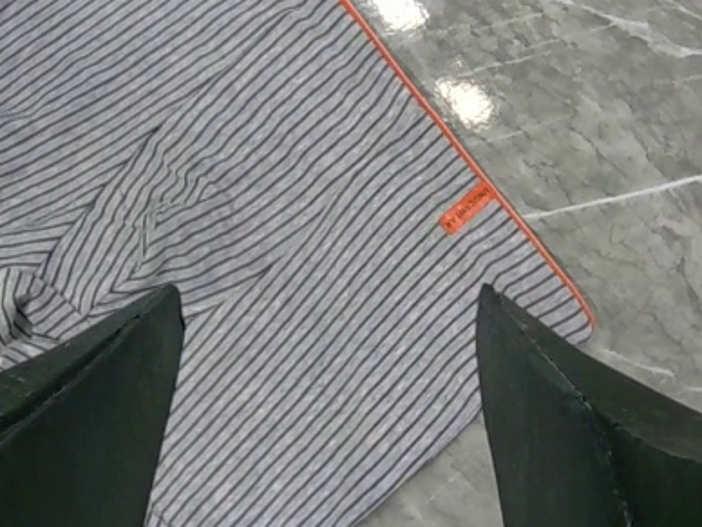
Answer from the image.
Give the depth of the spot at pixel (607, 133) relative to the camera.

I'd estimate 33.0 cm.

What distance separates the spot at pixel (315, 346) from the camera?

The depth is 35.5 cm.

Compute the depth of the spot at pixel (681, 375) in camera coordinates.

Somewhere near 32.7 cm.

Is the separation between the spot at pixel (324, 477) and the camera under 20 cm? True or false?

false

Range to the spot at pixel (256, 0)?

Maybe 35.7 cm.

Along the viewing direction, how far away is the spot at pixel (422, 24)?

34.3 cm.

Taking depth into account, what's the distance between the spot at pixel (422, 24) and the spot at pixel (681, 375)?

Around 20.5 cm.

